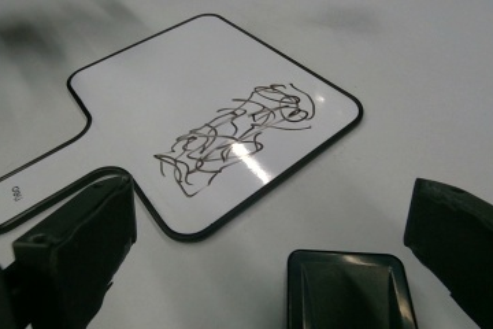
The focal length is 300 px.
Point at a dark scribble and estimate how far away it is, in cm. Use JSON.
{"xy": [234, 135], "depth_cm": 20.5}
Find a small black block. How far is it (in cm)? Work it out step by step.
Pixel: (349, 288)
Edge pixels: (288, 289), (408, 289)
Apparent size = 408 - 288 = 120 px
True size ≈ 4.8 cm
Depth = focal length * true size / apparent size = 300 * 4.8 / 120 = 12.0 cm
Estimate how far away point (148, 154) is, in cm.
20.1
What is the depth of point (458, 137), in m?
0.195
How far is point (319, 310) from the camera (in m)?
0.116
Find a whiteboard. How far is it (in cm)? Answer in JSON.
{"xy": [210, 103], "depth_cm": 22.7}
